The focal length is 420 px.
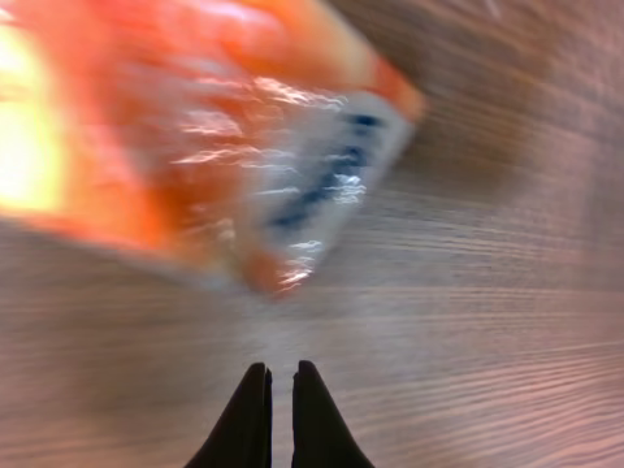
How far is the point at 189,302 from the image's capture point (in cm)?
10.9

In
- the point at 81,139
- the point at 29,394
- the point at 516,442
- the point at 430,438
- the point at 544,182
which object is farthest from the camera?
the point at 516,442

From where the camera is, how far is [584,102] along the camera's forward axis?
0.147 metres

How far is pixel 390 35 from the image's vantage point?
4.03 inches

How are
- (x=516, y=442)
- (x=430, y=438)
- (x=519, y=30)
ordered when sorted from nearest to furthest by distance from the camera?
(x=519, y=30) → (x=430, y=438) → (x=516, y=442)

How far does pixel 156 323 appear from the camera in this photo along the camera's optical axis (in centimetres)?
10.7

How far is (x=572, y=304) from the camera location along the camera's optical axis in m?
0.213

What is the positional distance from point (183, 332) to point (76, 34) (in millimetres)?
75

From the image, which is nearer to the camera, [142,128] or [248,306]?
[142,128]

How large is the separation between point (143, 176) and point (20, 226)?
0.088 feet

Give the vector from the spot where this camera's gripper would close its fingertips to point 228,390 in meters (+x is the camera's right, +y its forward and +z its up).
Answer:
(-0.019, 0.035, -0.015)

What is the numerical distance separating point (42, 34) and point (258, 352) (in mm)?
97

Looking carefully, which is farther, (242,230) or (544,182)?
(544,182)

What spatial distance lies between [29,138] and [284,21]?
0.184 feet

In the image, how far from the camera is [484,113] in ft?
0.420

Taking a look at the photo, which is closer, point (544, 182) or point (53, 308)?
point (53, 308)

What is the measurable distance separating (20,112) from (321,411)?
74mm

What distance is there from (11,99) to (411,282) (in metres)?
0.123

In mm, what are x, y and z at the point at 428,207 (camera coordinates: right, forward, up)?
(36, 135, 8)

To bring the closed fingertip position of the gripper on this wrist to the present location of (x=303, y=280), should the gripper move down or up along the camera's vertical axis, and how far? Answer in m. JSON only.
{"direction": "up", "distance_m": 0.021}

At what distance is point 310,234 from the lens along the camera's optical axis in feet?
0.384

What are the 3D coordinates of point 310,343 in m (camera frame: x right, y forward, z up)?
(-0.001, 0.138, -0.036)

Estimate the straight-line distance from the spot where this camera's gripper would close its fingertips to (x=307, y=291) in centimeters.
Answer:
3.7

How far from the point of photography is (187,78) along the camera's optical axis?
0.085 m

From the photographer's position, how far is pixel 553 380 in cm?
24.5

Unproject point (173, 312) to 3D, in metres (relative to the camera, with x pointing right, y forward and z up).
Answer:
(-0.036, 0.108, -0.021)

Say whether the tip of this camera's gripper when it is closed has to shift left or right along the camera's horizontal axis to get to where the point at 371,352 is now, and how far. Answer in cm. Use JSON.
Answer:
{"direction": "right", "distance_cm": 2.9}
